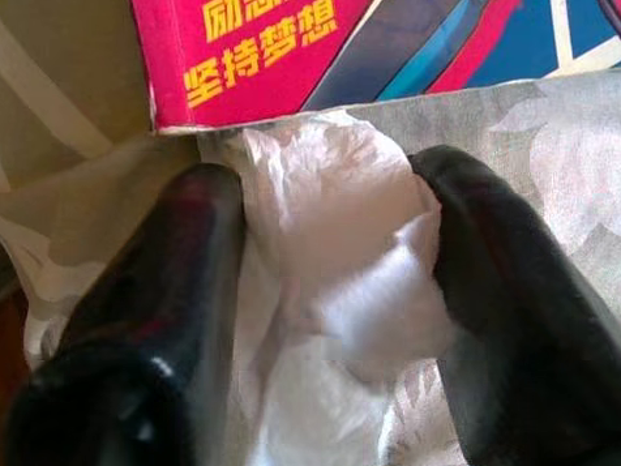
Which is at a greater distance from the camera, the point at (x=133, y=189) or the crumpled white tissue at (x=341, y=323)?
The point at (x=133, y=189).

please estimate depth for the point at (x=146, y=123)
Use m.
Approx. 0.096m.

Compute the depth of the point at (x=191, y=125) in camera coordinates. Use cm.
Approx. 8.8cm.

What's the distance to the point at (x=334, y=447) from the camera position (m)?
Approx. 0.089m.

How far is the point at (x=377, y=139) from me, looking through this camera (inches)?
Approx. 3.8in.

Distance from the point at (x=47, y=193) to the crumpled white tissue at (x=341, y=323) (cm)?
Approx. 6.9cm.

